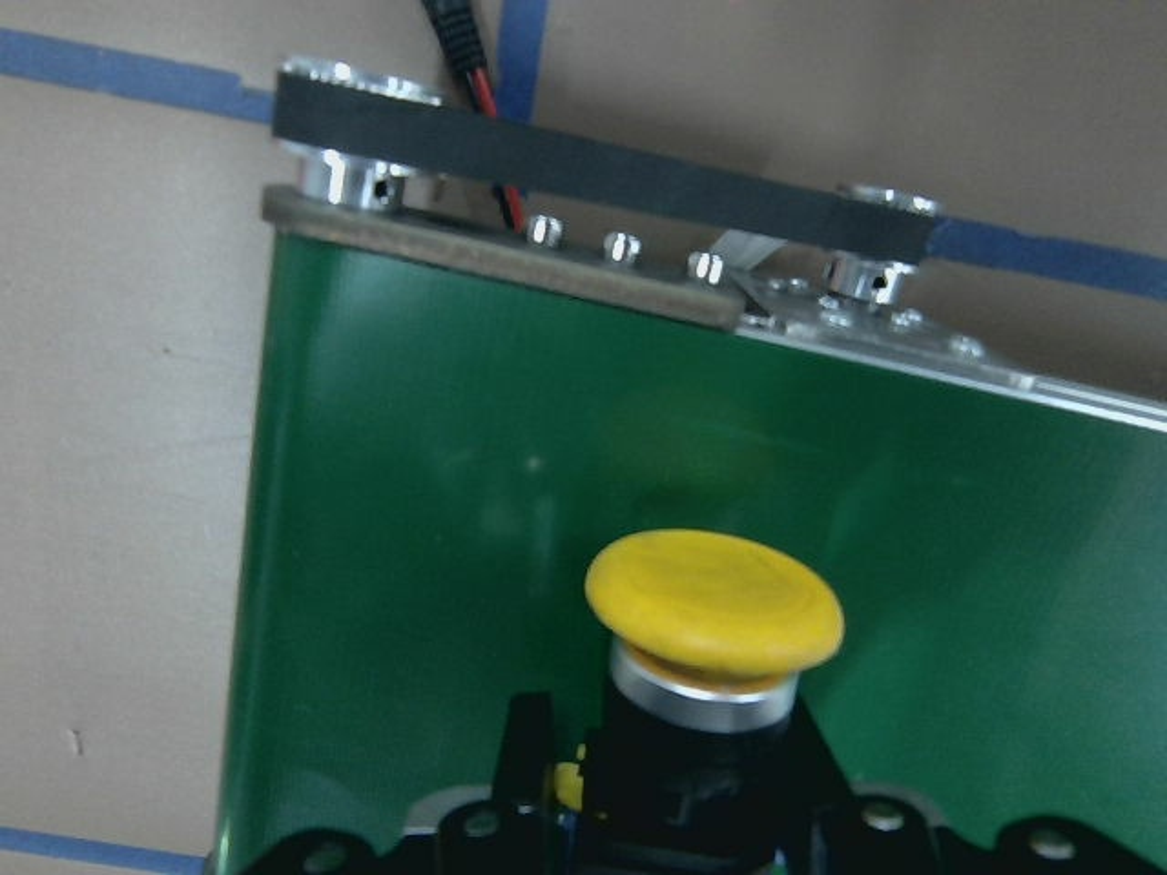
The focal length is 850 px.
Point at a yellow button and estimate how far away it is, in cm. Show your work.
Location: (722, 611)
Endpoints: (585, 584), (841, 635)
Size in the image = √((841 - 585)² + (635 - 584)²) = 261 px
Physical size ≈ 4.0 cm
Distance = focal length × physical size / size in the image = 850 × 4.0 / 261 = 13.0 cm
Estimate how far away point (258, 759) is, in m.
0.171
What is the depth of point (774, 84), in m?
0.194
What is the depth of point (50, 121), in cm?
19.7
